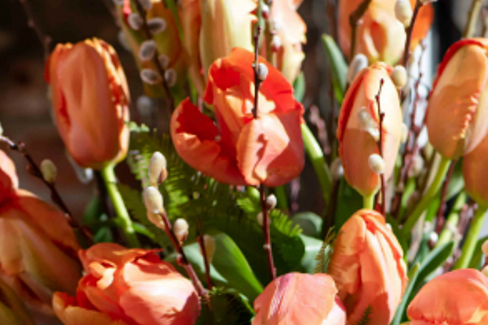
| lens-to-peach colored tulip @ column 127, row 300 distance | 55.5 cm |
